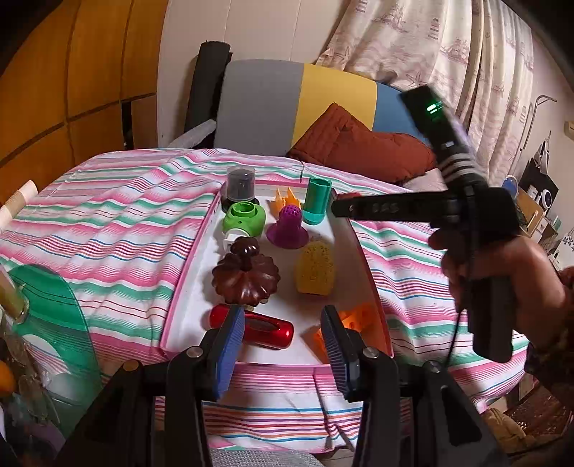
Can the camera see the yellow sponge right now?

yep

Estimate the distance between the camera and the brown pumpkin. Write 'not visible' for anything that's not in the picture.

192 mm

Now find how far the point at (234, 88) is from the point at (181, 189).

804 mm

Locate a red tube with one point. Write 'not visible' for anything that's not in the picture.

(250, 325)

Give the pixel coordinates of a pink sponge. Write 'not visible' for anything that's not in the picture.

not visible

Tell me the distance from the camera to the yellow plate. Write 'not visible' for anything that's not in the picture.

not visible

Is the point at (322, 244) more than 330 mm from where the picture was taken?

nope

